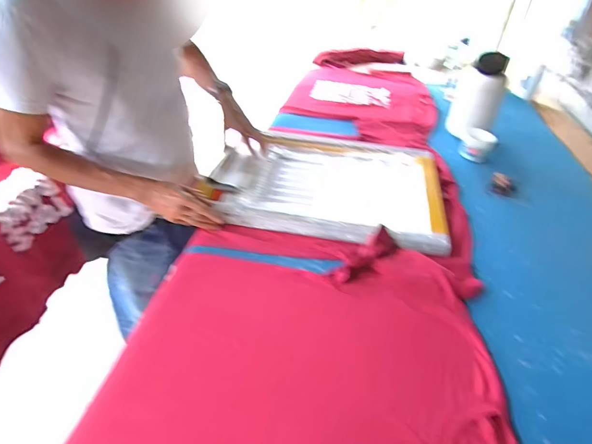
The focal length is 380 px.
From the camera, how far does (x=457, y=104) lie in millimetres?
1253

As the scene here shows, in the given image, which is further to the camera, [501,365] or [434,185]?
[434,185]

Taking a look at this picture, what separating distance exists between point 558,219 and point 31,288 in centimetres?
155.7

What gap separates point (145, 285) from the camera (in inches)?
42.58

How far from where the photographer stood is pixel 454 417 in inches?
21.59

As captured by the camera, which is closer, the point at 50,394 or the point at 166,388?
the point at 166,388

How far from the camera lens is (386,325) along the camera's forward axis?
0.669 meters

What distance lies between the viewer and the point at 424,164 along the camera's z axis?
42.71 inches

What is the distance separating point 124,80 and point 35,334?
0.877m

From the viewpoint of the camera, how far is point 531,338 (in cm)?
66.5

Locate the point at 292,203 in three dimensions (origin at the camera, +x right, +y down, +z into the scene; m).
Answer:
(-0.006, -0.045, 0.963)

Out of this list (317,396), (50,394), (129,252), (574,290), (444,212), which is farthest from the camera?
(50,394)

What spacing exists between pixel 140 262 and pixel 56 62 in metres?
0.514

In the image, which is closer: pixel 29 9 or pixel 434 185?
pixel 29 9

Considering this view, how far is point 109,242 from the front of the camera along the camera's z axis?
101.9cm

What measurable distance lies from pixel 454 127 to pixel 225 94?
0.759 metres

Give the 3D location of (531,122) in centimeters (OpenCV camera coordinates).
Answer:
(89.9, -37.8, 139.0)

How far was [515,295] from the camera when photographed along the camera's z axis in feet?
2.469

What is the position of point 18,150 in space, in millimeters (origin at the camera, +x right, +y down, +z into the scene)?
(-529, -137, 784)

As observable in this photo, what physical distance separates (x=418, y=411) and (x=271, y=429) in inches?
8.50

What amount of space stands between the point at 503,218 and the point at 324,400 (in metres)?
0.702

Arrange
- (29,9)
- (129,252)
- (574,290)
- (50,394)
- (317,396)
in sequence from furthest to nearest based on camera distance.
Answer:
(50,394) → (129,252) → (574,290) → (29,9) → (317,396)

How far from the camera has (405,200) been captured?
3.267 ft
